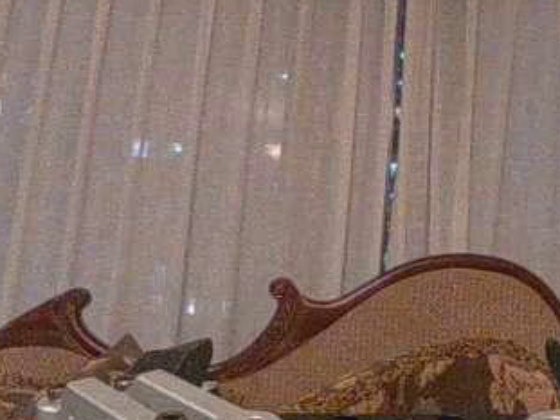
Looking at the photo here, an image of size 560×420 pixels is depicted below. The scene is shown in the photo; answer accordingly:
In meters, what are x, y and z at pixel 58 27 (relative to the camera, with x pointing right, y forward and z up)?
(-0.835, 2.745, 0.694)

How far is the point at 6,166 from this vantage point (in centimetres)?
270.1

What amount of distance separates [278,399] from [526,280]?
2.442 ft

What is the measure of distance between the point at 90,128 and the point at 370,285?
1.300 metres

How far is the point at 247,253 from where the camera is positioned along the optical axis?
2586mm

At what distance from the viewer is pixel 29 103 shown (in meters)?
2.719

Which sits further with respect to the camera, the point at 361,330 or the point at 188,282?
the point at 188,282

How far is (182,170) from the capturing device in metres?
2.635

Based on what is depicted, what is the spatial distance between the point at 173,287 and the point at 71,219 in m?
0.456

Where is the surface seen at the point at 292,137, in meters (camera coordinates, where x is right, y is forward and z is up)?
(0.052, 2.613, 0.268)

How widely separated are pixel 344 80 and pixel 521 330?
1199 mm

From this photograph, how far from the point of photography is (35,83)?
8.943 ft

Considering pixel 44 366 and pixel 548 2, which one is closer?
pixel 44 366

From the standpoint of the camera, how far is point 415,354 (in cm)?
166.5

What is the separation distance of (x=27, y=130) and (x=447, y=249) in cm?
161.6

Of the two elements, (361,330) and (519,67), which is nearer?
(361,330)

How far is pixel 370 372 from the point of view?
1685 millimetres

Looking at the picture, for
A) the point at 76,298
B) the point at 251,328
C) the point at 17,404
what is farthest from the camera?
the point at 251,328

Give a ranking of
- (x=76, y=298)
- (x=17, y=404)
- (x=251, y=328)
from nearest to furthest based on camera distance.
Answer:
(x=17, y=404), (x=76, y=298), (x=251, y=328)

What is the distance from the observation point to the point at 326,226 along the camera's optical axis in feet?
8.431

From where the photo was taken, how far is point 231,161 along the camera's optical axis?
262.3 centimetres

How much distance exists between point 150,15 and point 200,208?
769mm

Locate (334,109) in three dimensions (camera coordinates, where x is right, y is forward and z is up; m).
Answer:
(0.206, 2.612, 0.377)
